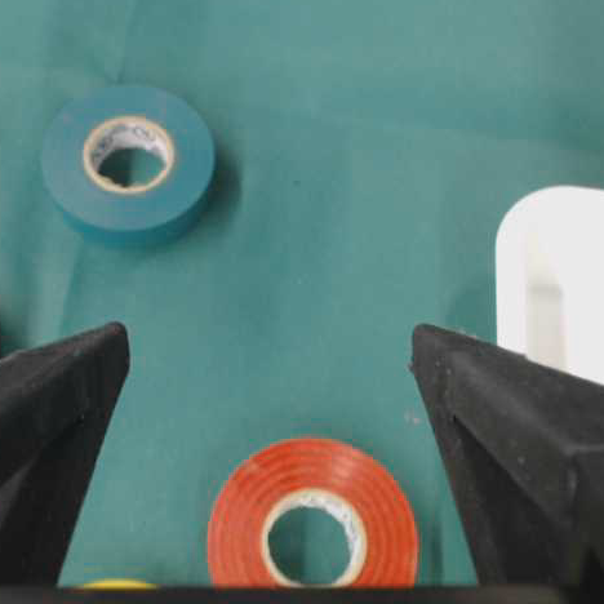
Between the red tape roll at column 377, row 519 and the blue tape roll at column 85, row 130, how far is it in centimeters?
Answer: The distance is about 18.9 cm.
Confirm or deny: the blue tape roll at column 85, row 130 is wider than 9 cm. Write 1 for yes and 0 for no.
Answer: 0
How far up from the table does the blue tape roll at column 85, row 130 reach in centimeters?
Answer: It stands 1.7 cm high.
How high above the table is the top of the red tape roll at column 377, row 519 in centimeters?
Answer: It reaches 1.6 cm.
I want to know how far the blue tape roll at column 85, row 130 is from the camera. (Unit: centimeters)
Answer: Around 33.6 cm.
